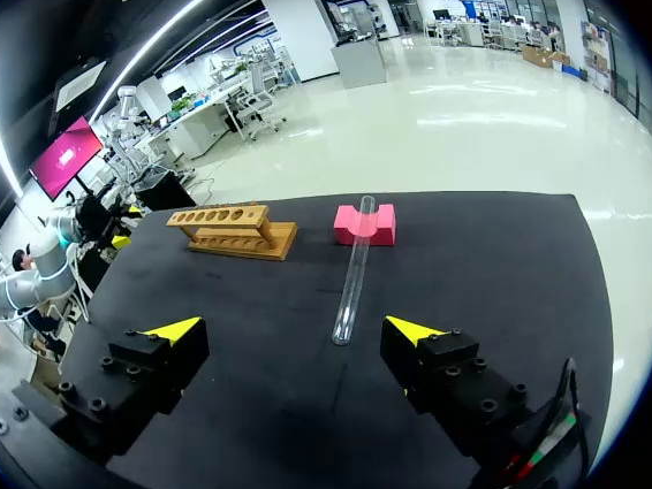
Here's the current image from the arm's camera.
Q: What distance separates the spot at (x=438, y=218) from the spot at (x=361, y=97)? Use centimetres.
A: Around 331.3 cm.
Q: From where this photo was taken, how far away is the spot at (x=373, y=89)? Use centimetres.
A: Somewhere near 305.9 cm.
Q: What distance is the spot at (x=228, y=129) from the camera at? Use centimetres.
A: Estimated at 374.5 cm.
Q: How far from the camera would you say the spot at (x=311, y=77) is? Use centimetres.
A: Looks like 419.3 cm.
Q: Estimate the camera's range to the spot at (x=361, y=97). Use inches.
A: I'd estimate 115.6 in.
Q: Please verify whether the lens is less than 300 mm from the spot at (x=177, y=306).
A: no
